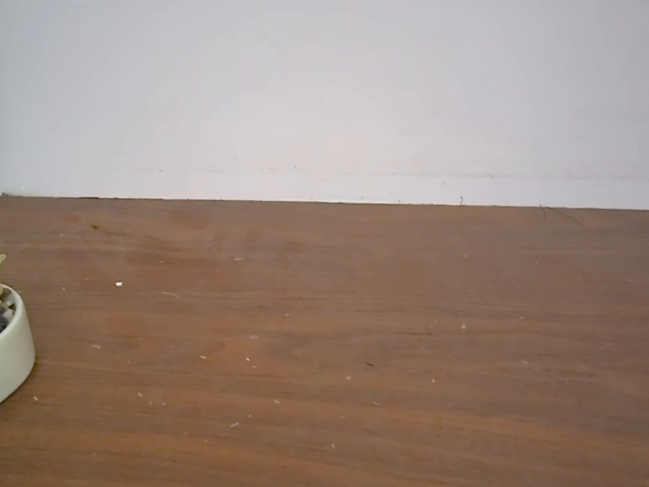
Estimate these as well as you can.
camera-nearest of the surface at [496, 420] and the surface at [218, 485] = the surface at [218, 485]
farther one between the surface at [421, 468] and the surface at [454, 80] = the surface at [454, 80]
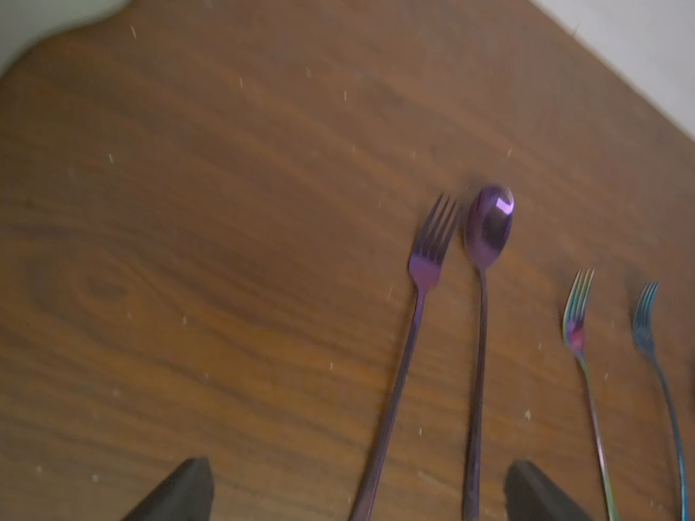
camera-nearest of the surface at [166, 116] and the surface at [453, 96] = the surface at [166, 116]
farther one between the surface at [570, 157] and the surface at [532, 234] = the surface at [570, 157]
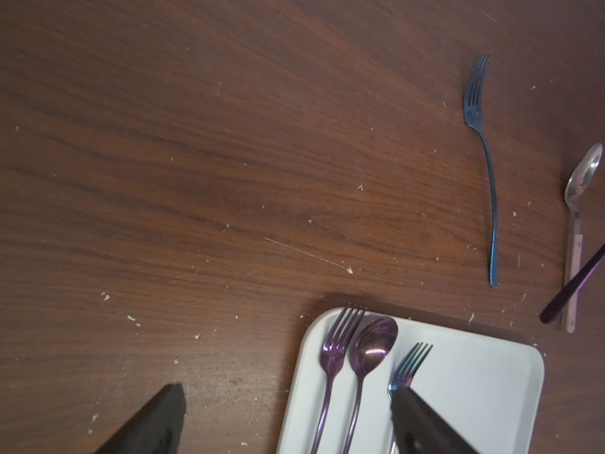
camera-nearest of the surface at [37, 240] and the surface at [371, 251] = the surface at [37, 240]
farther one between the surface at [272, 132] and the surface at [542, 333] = the surface at [542, 333]
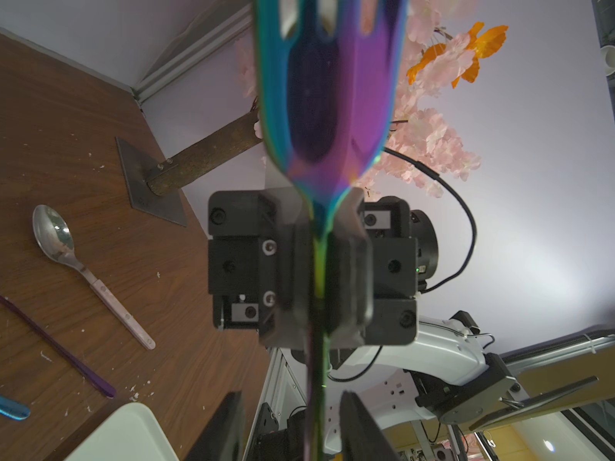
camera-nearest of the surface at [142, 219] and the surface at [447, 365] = the surface at [447, 365]
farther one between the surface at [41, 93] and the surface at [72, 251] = the surface at [41, 93]
